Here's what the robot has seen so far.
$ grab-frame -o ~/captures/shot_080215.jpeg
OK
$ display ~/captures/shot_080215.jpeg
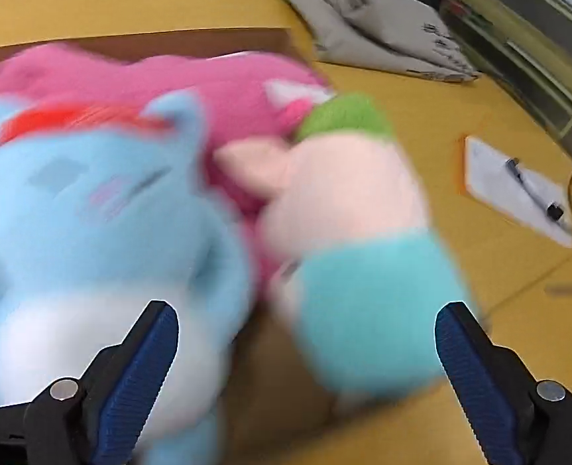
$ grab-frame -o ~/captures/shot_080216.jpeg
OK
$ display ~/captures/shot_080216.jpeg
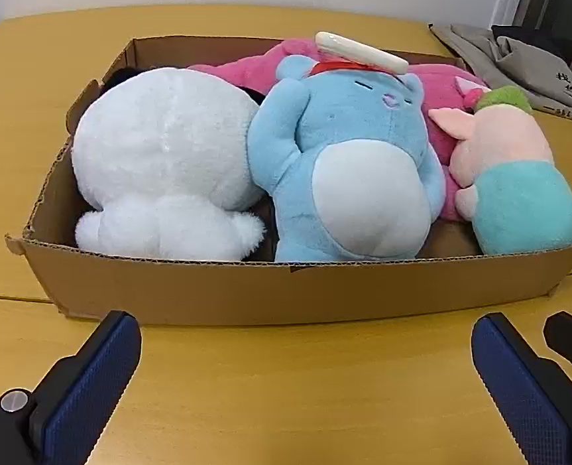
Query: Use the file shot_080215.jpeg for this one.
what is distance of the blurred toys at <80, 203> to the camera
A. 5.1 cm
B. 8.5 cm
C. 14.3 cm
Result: C
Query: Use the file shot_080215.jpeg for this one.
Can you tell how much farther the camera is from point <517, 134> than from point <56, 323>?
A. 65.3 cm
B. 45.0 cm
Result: B
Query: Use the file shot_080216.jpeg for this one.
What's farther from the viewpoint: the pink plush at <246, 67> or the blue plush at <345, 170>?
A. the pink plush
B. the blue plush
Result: A
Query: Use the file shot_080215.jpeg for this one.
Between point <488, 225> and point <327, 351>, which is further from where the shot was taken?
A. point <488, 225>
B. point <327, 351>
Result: A
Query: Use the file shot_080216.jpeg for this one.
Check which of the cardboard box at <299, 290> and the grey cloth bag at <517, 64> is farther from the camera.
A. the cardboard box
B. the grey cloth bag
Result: B
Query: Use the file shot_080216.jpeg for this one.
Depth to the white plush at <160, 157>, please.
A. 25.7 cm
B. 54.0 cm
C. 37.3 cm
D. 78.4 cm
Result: A
